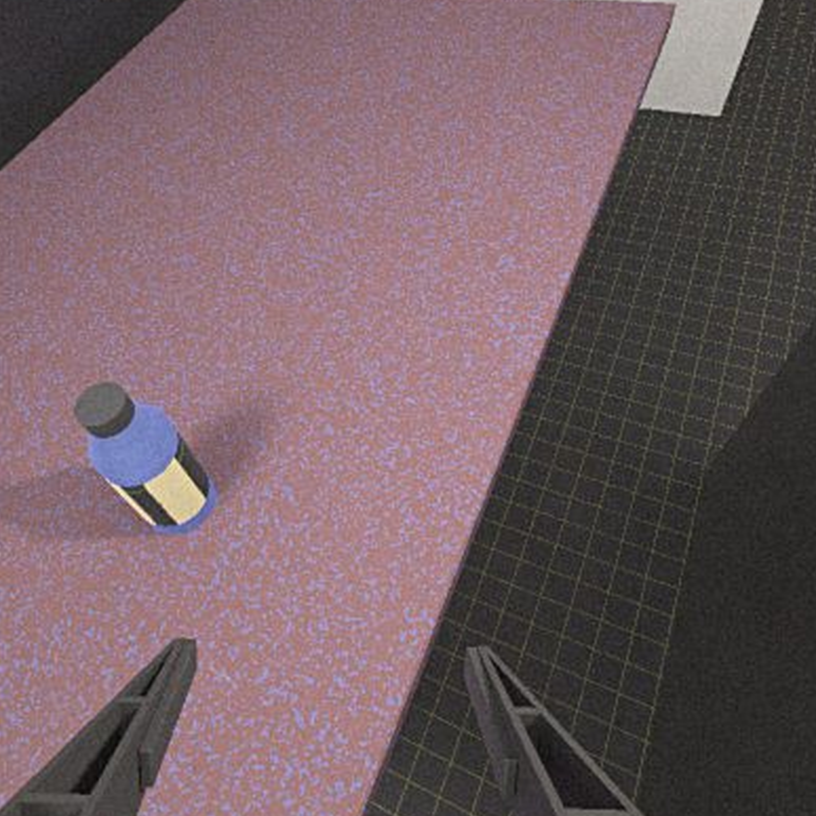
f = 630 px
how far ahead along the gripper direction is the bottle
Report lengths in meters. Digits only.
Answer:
0.219
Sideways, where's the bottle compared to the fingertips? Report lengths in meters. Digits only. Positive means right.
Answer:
-0.112
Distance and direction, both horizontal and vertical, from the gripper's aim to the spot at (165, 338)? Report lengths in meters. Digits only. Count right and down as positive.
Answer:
-0.151, -0.039
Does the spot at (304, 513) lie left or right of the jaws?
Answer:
left
